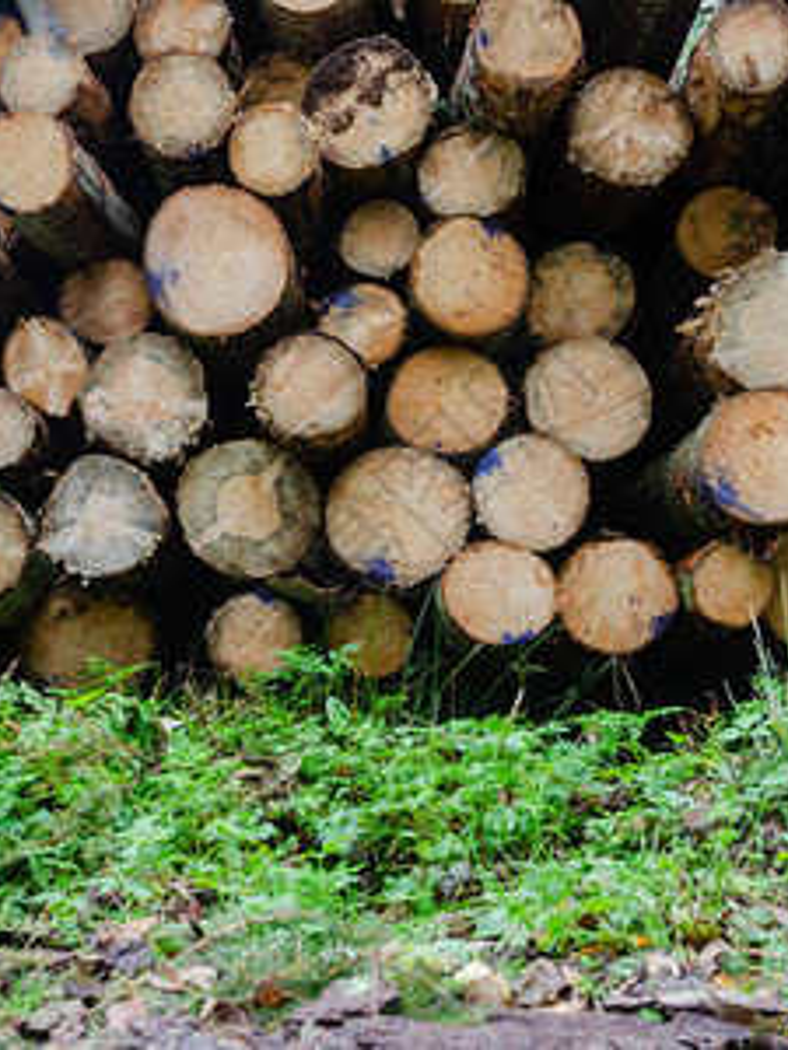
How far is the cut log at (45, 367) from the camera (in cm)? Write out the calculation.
Endpoints: (46, 317), (47, 416)
True size ≈ 31.0 cm
Apparent size = √((47 - 46)² + (416 - 317)²) = 99 px
Focal length ≈ 1110 px
Depth = focal length × true size / apparent size = 1110 × 31.0 / 99 = 347.6 cm
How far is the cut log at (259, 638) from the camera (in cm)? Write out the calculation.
Endpoints: (203, 638), (303, 638)
True size ≈ 30.6 cm
Apparent size = 303 - 203 = 100 px
Depth = focal length × true size / apparent size = 1110 × 30.6 / 100 = 339.7 cm
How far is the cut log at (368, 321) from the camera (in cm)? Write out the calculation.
Endpoints: (328, 297), (398, 351)
True size ≈ 27.0 cm
Apparent size = √((398 - 328)² + (351 - 297)²) = 88 px
Depth = focal length × true size / apparent size = 1110 × 27.0 / 88 = 340.6 cm
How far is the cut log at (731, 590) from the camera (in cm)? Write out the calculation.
Endpoints: (676, 578), (774, 578)
True size ≈ 27.9 cm
Apparent size = 774 - 676 = 98 px
Depth = focal length × true size / apparent size = 1110 × 27.9 / 98 = 316.0 cm
